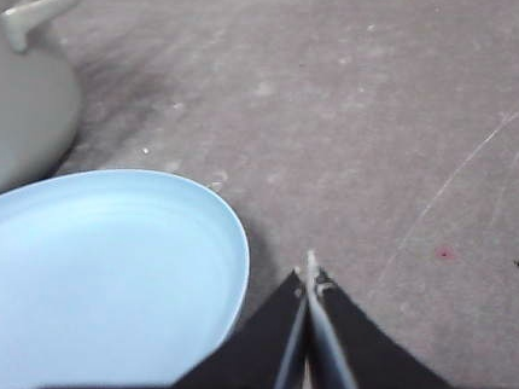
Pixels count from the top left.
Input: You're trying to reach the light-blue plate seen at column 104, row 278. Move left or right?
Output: Left.
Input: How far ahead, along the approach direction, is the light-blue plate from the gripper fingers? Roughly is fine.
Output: 6 in.
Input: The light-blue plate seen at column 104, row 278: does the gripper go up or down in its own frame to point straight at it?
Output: Down.
